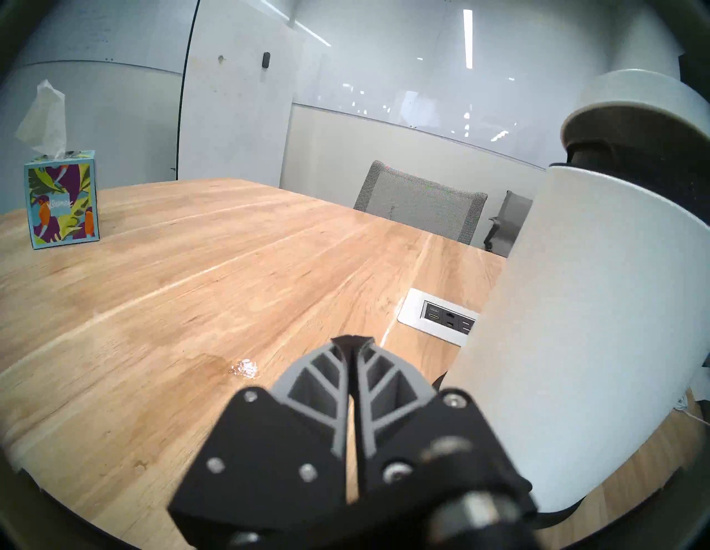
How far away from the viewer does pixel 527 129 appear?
2057 mm

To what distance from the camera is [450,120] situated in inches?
88.99

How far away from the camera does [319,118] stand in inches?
105.32

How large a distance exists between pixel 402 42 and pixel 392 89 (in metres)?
0.440

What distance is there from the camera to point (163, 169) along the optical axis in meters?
1.898

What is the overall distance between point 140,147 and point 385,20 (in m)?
2.345

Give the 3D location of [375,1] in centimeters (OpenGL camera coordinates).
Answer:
(22.4, 248.9, -210.3)

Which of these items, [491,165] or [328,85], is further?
[328,85]

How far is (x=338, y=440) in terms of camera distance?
62 mm

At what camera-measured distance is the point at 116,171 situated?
61.55 inches

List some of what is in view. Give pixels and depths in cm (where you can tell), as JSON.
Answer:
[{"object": "colourful tissue box", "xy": [61, 200]}, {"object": "pale whitish spill", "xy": [246, 368], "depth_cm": 24.3}]

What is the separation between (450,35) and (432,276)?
102.55 inches

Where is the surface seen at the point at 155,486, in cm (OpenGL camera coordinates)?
(-12.4, -13.9, -13.2)

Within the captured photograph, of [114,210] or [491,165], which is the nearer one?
[114,210]

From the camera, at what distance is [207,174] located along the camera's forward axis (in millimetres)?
2012

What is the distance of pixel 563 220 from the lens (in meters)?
0.127

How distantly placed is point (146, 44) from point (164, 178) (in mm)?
976

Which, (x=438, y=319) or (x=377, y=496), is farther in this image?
(x=438, y=319)
